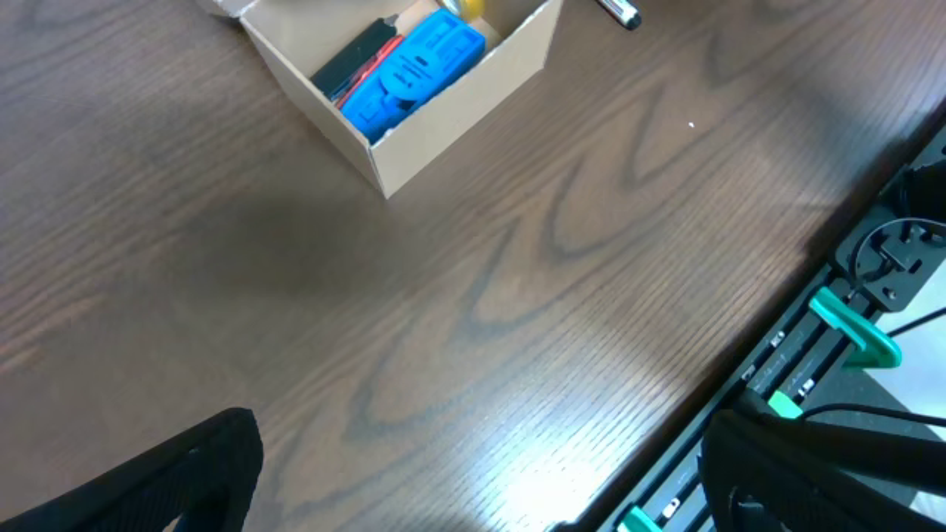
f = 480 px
> On which side, left or right, of the fingers is the box at (x=300, y=30)?
[A] right
[B] left
[B]
> Along the approach direction, how far must the gripper still advance to reach the box at (x=300, y=30)?
[A] 349mm
[B] 169mm
[A]
> In the wrist-mounted camera's frame, is an up or a down shift needed to point at the box at (x=300, y=30)?
[A] up
[B] down
[A]
